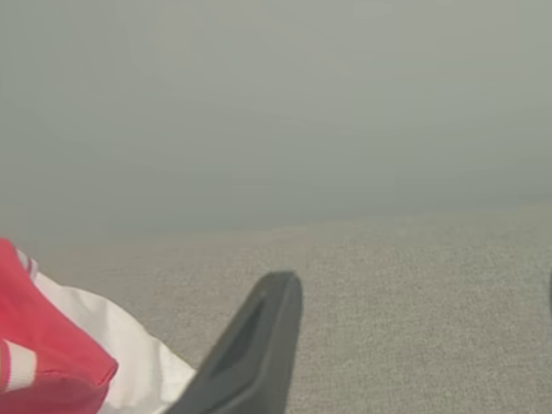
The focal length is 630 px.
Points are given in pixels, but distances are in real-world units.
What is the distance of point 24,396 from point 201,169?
19.95 inches

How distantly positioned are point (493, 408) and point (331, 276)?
15.1 centimetres

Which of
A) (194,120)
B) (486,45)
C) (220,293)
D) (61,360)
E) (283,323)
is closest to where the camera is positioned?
(283,323)

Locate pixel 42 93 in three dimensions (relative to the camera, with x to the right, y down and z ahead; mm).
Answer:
(-227, -112, 712)

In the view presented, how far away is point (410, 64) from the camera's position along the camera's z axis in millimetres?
664

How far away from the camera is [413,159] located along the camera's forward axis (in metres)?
0.71

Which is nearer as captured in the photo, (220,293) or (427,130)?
(220,293)

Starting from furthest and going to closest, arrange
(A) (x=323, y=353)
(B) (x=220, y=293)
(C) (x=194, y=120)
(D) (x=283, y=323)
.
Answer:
(C) (x=194, y=120) → (B) (x=220, y=293) → (A) (x=323, y=353) → (D) (x=283, y=323)

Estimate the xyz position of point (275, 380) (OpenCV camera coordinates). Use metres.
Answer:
(0.000, 0.024, 0.090)

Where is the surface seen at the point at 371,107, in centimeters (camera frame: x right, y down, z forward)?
(10.4, -10.8, 69.0)

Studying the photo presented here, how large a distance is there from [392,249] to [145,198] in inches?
16.16

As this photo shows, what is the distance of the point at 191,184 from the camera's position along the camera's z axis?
75.2 cm

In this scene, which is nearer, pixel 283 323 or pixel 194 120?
pixel 283 323

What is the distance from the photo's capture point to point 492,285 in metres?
0.35

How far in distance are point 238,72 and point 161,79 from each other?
0.08 metres

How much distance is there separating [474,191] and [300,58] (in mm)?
253

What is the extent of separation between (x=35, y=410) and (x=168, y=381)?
82 mm

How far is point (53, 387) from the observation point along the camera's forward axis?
249mm

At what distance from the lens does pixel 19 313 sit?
276mm

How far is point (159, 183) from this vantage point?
0.75 meters

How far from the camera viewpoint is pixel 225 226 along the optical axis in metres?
0.77

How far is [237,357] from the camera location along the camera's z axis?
0.298 feet

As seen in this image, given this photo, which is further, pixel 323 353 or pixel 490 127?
pixel 490 127
